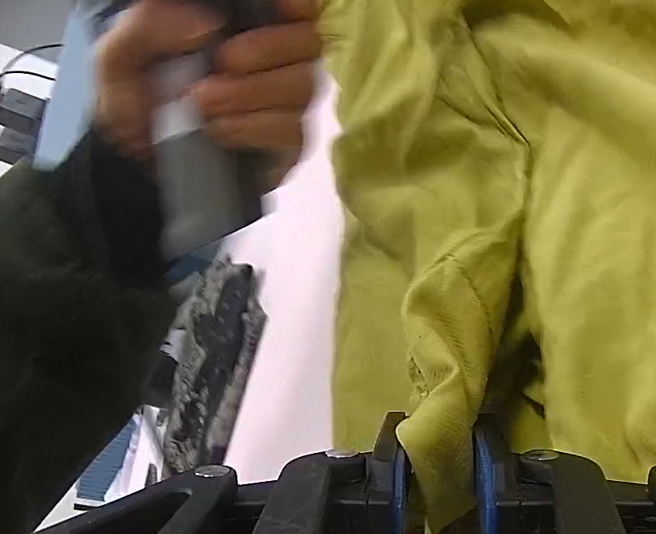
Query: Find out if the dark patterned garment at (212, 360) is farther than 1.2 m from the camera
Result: no
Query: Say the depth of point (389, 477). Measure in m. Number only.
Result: 0.099
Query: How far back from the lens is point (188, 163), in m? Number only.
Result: 0.222
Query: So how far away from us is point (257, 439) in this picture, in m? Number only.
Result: 0.420
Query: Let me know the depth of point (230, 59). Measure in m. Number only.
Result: 0.211
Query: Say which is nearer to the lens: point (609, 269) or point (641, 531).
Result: point (641, 531)
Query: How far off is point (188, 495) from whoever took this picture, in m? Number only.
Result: 0.084
